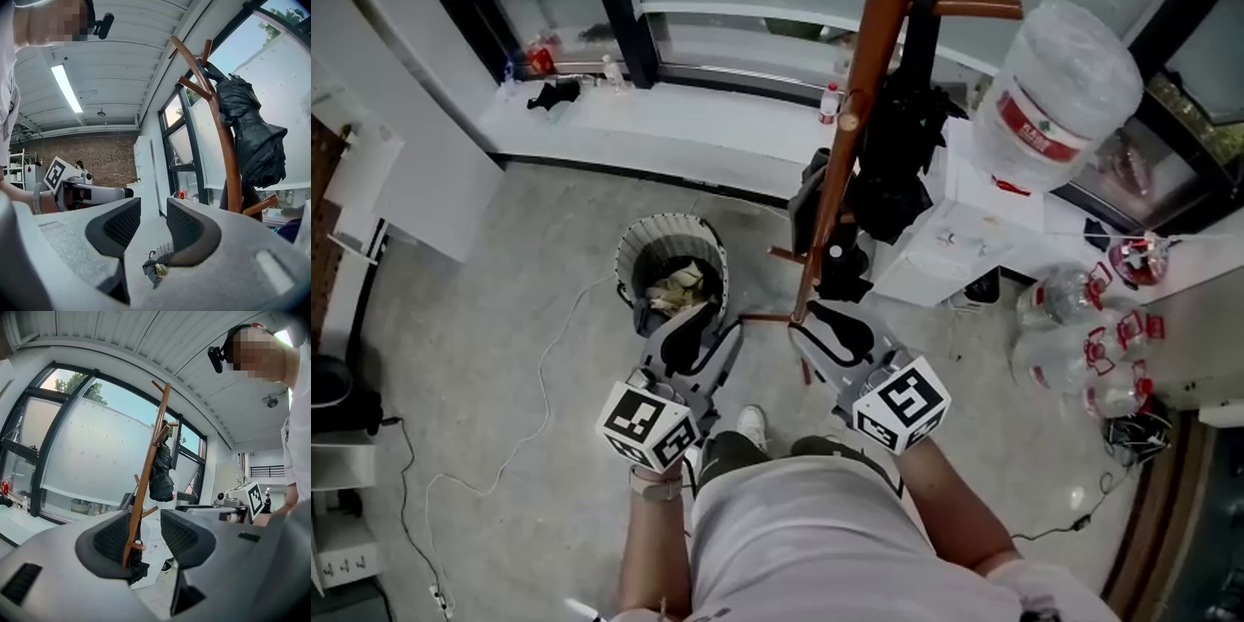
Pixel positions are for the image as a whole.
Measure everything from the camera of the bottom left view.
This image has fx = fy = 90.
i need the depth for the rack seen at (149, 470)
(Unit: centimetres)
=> It's 33 centimetres away.
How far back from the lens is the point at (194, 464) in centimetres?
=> Roughly 191 centimetres.
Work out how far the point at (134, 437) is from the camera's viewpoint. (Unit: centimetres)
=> 122 centimetres, roughly.
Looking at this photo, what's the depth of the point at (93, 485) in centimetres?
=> Its depth is about 93 centimetres.
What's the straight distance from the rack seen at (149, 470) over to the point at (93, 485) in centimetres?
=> Roughly 95 centimetres in a straight line.
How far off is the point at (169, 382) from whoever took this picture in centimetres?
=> Roughly 113 centimetres from the viewpoint.
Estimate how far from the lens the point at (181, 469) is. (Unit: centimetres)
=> About 172 centimetres.
